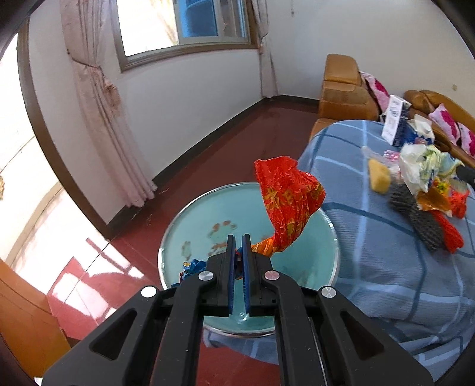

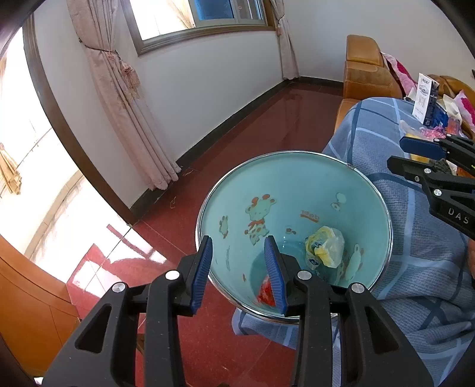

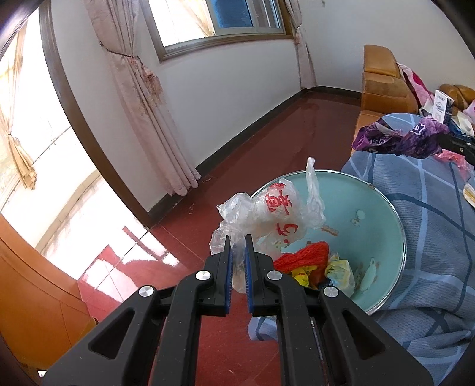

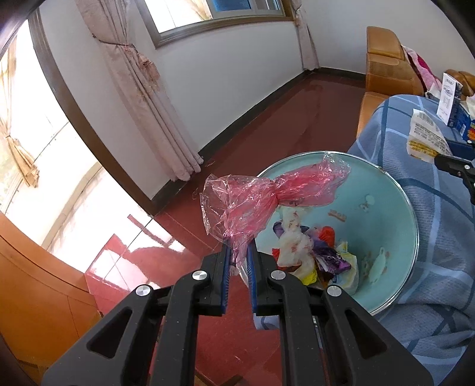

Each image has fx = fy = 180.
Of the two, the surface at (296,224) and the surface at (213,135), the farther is the surface at (213,135).
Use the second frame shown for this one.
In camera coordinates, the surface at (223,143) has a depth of 1465 mm.
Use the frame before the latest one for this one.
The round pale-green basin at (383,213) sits 197 mm from the camera.
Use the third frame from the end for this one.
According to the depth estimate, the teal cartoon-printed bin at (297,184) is 284 mm from the camera.
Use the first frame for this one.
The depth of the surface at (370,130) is 393 mm.
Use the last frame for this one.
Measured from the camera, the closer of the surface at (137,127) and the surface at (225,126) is the surface at (137,127).
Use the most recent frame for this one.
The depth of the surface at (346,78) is 1817 mm.
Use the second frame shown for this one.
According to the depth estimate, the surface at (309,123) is 1471 mm from the camera.
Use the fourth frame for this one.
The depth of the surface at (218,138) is 1317 mm.
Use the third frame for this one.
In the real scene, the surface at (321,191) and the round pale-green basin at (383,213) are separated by 110 mm, point to point.
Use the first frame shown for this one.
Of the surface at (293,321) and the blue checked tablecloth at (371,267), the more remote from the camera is the blue checked tablecloth at (371,267).
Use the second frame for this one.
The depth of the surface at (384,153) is 203 mm.
